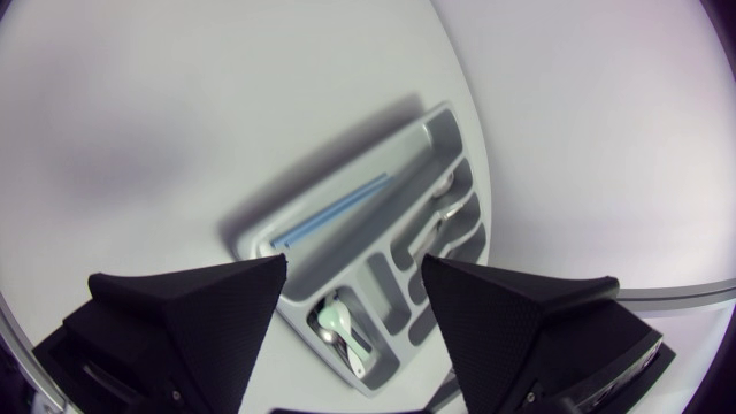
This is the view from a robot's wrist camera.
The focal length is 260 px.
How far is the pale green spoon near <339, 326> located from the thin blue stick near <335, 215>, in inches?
~5.0 inches
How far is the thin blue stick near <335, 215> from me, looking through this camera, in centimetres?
It's roughly 27.6 centimetres from the lens.
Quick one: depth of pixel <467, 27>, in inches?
Roughly 19.9 inches.
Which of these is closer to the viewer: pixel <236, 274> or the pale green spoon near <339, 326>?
Pixel <236, 274> is closer to the camera.
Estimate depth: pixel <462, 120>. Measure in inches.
It's 20.9 inches away.
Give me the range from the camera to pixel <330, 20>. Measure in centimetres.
It's 29.1 centimetres away.
